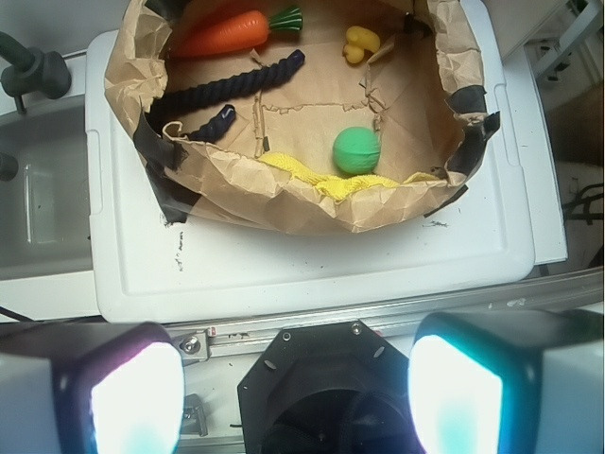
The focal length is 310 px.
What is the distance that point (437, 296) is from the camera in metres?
0.363

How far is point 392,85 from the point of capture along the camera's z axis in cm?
34.0

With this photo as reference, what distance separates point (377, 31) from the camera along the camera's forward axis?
0.338 meters

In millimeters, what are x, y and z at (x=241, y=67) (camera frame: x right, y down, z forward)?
(-52, -187, 350)

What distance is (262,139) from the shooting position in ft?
1.124

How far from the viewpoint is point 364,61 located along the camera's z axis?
0.349m

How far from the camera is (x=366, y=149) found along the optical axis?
0.314 metres

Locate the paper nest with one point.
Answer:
(284, 193)

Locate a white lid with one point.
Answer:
(284, 266)

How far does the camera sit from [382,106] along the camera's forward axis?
343 millimetres

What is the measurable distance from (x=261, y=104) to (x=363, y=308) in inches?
10.24

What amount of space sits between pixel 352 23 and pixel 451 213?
0.810 ft

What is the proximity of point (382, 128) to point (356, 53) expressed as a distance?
0.089 meters

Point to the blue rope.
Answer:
[221,93]

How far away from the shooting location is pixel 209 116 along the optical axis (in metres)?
0.345

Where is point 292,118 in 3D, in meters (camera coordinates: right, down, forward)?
(0.006, -0.126, 0.346)

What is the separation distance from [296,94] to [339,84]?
0.167 feet
